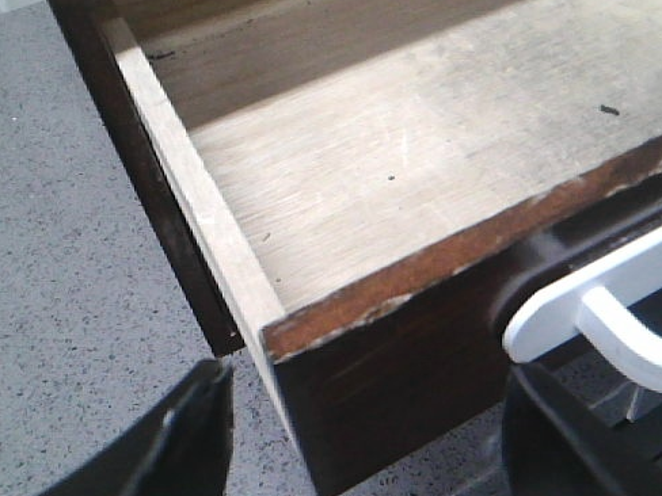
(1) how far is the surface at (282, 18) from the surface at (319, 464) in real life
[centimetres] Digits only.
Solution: 24.1
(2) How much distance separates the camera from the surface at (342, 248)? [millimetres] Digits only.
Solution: 251
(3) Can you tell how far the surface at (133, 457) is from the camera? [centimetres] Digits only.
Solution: 8.2
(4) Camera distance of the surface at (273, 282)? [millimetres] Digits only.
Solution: 240
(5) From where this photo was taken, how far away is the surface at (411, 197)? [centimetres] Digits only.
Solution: 26.5
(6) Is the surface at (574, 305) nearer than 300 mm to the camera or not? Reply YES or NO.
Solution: YES
